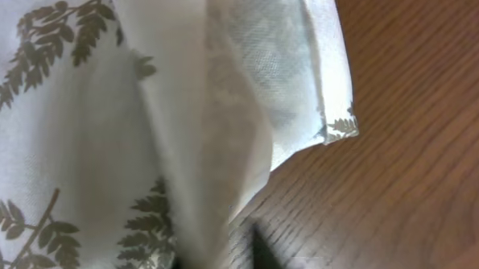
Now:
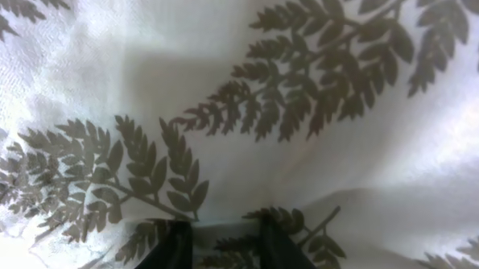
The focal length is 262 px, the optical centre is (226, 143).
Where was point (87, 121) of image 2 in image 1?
out of view
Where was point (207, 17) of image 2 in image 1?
out of view
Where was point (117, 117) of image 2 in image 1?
out of view
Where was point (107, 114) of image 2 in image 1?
out of view
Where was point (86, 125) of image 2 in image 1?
out of view
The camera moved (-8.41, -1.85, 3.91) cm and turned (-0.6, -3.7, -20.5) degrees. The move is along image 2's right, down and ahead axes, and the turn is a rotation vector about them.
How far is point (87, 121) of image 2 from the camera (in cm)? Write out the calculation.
Match in image 1: out of view, so can't triangulate
Depth by eye ~ 8.6 cm
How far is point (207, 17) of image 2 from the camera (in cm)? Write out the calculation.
Match in image 1: out of view, so can't triangulate
Depth by eye ~ 7.5 cm
